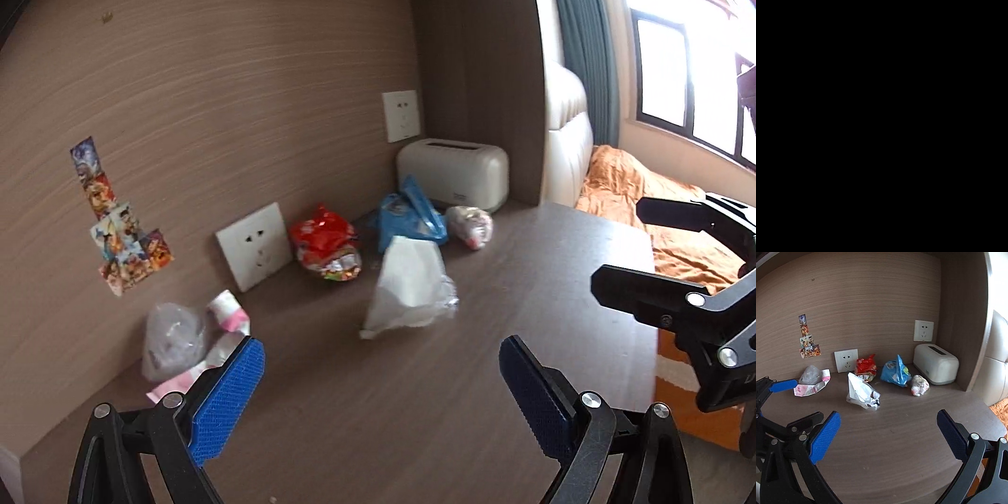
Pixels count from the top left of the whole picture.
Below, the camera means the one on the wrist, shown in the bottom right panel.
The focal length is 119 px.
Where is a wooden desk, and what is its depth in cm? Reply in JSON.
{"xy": [898, 436], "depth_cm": 22.0}
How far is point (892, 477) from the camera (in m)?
0.148
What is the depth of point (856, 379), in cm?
24.5
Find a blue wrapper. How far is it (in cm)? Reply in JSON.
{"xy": [895, 372], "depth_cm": 33.1}
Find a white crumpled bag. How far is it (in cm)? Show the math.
Location: (862, 394)
Edges: (848, 387), (879, 398)
Size in the image = √((879 − 848)² + (398 − 387)²) = 33 px
Physical size ≈ 7.3 cm
Distance = focal length × physical size / size in the image = 119 × 7.3 / 33 = 26.3 cm
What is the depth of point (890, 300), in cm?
33.5
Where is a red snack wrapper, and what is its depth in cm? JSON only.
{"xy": [866, 367], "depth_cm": 37.1}
